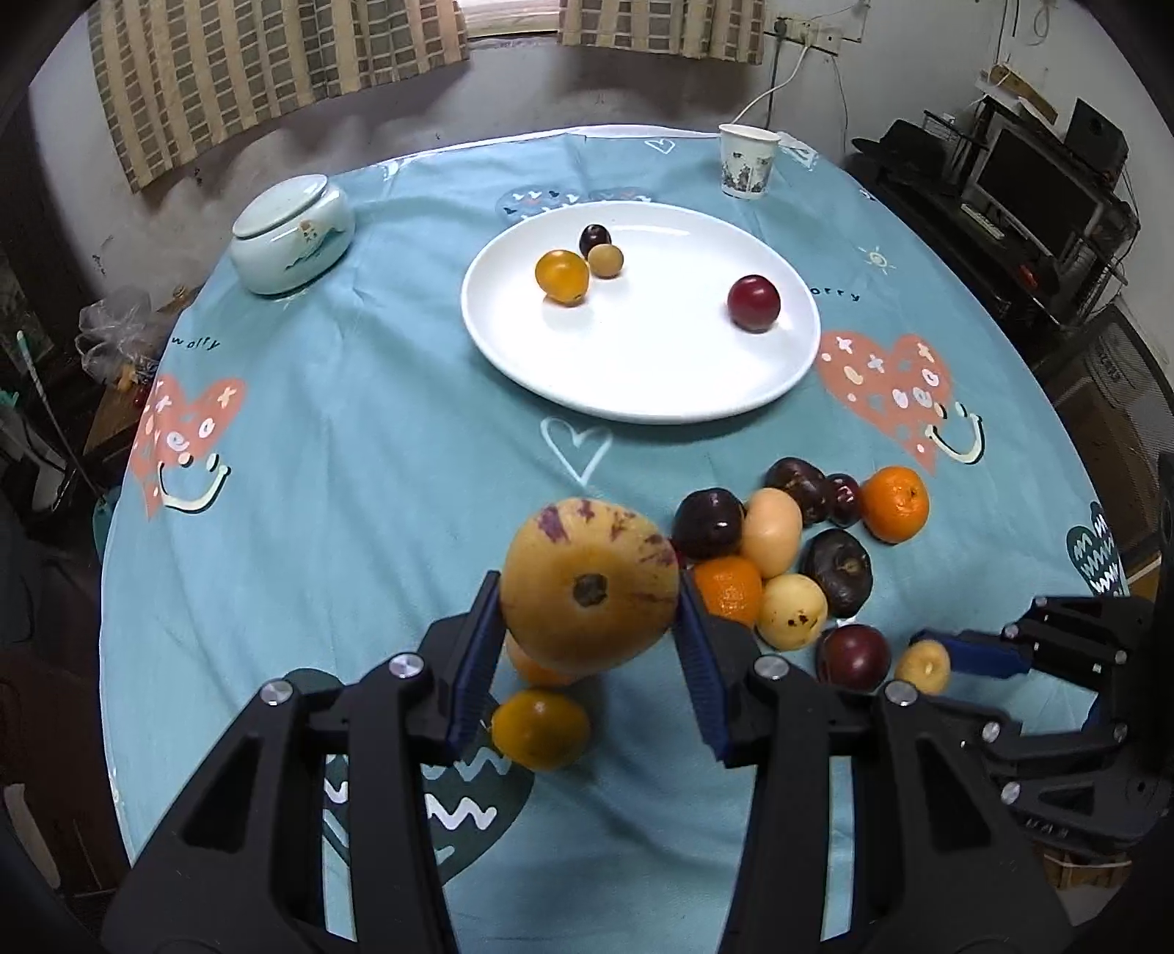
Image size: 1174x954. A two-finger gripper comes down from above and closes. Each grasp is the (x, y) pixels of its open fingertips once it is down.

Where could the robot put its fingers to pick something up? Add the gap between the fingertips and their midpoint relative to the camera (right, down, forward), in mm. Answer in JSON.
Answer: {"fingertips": [[521, 274], [599, 313]], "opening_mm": 75, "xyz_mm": [-20, -126, 312]}

